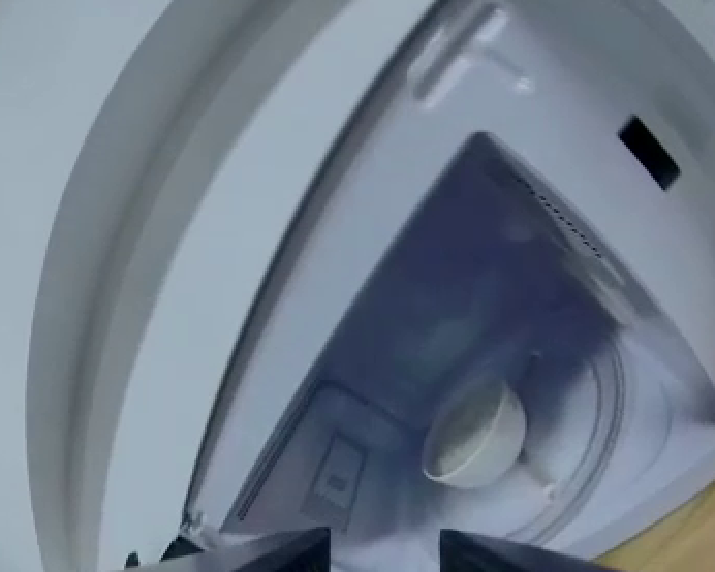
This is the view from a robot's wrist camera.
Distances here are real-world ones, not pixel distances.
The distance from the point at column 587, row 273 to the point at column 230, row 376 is 18.7cm.
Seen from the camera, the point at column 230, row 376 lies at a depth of 13.3cm.
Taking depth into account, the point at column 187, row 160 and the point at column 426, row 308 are 56.0cm apart.
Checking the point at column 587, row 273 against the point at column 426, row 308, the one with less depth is the point at column 587, row 273.
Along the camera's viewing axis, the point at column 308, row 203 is 10.5cm out.
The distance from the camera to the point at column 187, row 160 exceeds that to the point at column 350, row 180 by 50.6cm.
